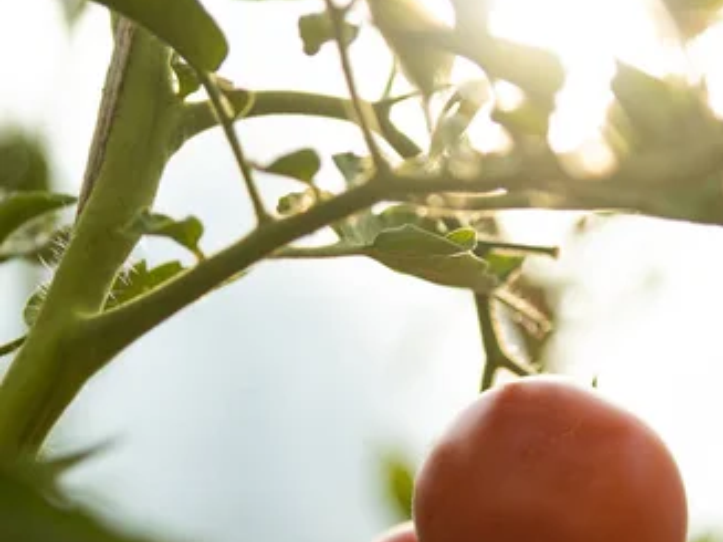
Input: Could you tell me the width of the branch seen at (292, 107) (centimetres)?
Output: 0.6cm
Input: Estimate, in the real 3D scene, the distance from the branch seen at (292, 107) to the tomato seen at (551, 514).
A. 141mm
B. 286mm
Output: A
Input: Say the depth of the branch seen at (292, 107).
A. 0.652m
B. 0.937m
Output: A
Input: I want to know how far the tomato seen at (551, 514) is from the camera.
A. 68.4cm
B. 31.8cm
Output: A
